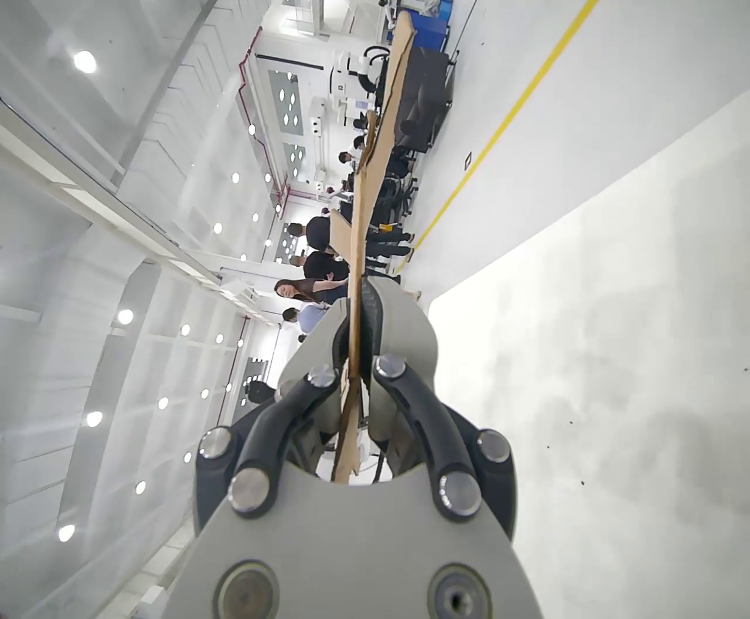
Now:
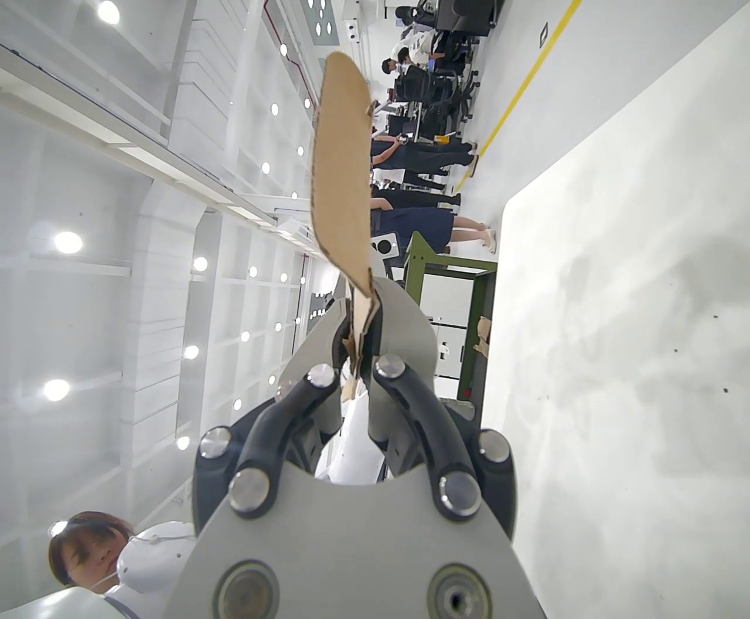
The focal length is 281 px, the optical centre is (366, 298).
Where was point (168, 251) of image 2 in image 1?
[90, 300]
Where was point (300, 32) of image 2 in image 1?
[269, 118]
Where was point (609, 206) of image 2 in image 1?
[501, 318]
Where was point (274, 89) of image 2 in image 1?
[237, 161]
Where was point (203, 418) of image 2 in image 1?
[95, 502]
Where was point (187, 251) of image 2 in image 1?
[112, 301]
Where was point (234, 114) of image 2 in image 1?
[194, 175]
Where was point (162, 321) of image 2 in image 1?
[65, 379]
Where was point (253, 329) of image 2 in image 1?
[174, 395]
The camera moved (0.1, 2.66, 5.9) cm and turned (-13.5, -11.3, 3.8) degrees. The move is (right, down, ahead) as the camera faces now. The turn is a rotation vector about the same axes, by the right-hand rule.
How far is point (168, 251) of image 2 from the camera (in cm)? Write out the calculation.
Match in image 1: (90, 300)
Lens distortion: too large to triangulate
Estimated depth ≈ 388.5 cm
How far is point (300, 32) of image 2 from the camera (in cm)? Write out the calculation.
Match in image 1: (269, 118)
Lens distortion: too large to triangulate
Estimated depth ≈ 469.4 cm
